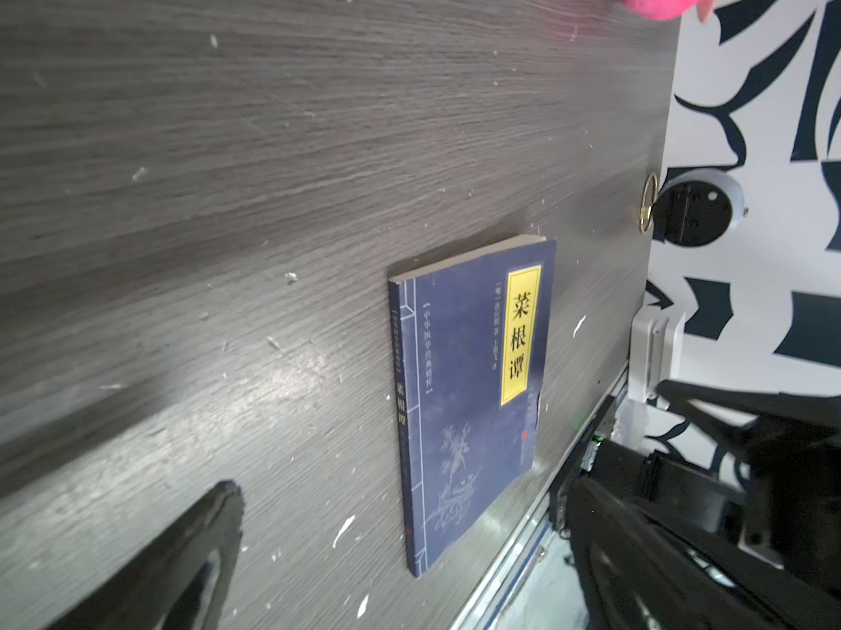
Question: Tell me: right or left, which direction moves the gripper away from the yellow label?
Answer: left

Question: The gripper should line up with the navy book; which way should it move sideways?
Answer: right

